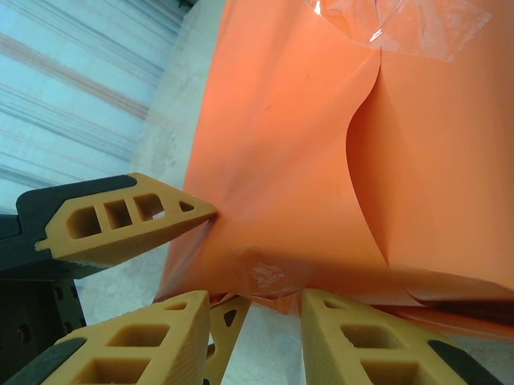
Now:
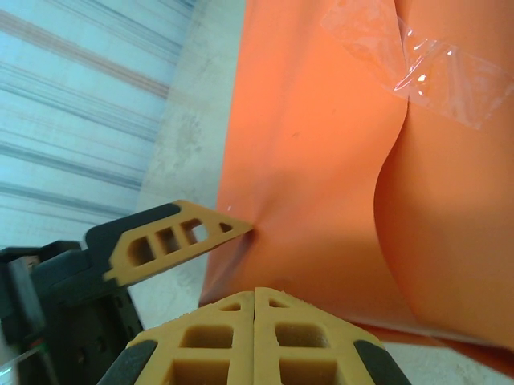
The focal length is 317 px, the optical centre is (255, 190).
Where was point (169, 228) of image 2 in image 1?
[122, 202]
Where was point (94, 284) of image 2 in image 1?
[23, 253]
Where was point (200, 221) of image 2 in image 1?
[158, 198]
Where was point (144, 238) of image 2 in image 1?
[91, 209]
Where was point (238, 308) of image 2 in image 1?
on the gripper
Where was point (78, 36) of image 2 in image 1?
[58, 53]
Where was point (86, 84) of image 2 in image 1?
[62, 100]
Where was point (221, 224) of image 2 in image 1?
[181, 203]
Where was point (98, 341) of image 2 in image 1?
[22, 328]
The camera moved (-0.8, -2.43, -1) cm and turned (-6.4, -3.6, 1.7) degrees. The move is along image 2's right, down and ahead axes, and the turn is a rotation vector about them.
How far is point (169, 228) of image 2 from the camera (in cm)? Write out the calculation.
Match in image 1: (122, 202)
Lens distortion: small
Without the rotation = (122, 202) rotated by (6.4, 3.6, -1.7) degrees = (145, 170)
Shift in y = 170 - 228 = -58 px
Pixels from centre = 170 - 190 = -20 px
Depth = (focal length × move down - pixels from centre × move ahead) / shift = (317 × (-2.43) - (-20) × (-1)) / (-58) = (-770.31 - 20) / (-58) = -790.31 / (-58) = 13.6 cm
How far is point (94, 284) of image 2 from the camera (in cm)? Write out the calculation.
Match in image 1: (23, 253)
Lens distortion: small
Without the rotation = (23, 253) rotated by (6.4, 3.6, -1.7) degrees = (57, 221)
Shift in y = 221 - 284 = -63 px
Pixels from centre = 221 - 190 = 31 px
Depth = (focal length × move down - pixels from centre × move ahead) / shift = (317 × (-2.43) - 31 × (-1)) / (-63) = (-770.31 - (-31)) / (-63) = -739.31 / (-63) = 11.7 cm
